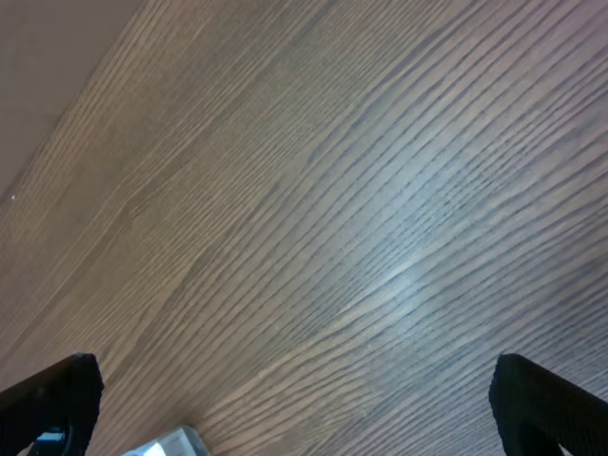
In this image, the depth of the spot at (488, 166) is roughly 29.0 cm.
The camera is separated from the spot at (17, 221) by 50.4 cm.
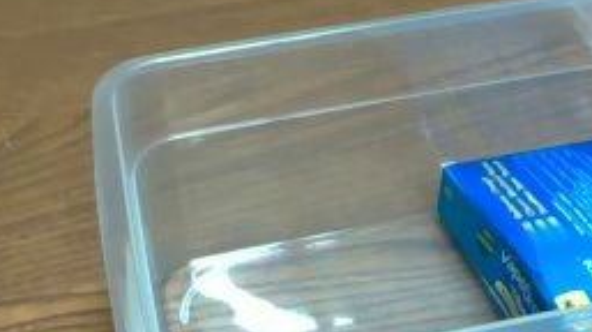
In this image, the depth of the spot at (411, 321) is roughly 29.4 cm.
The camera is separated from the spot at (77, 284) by 30.3 cm.
